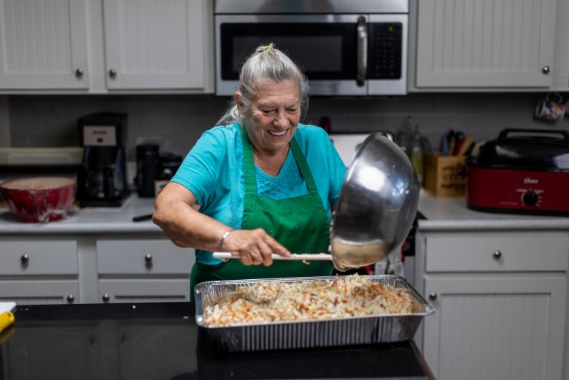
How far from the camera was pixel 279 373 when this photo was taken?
4.38 feet

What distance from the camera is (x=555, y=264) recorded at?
277cm

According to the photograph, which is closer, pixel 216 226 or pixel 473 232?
pixel 216 226

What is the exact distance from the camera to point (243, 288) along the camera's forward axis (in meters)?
1.60

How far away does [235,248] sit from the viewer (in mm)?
1452

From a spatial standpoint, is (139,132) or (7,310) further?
(139,132)

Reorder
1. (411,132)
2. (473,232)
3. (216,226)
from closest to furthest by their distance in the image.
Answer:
(216,226), (473,232), (411,132)

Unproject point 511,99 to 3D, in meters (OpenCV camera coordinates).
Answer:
(1.15, -0.46, 3.37)

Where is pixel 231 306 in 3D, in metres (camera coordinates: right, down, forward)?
(-0.12, 0.25, 1.45)

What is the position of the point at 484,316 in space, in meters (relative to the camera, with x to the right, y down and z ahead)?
(0.84, 0.53, 2.79)

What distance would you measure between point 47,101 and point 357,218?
96.8 inches

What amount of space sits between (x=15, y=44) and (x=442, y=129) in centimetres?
207

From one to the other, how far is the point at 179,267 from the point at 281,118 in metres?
1.25

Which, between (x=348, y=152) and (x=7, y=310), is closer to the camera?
(x=7, y=310)

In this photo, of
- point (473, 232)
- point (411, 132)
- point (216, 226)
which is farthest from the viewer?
point (411, 132)

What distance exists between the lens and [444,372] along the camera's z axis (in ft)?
9.29

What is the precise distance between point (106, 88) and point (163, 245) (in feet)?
2.54

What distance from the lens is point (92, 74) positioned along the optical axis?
2.96 m

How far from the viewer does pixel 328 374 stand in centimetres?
133

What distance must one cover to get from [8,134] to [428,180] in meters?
2.12

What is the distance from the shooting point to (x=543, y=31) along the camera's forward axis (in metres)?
2.92

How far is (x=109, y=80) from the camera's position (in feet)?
9.68

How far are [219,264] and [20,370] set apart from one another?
60 cm
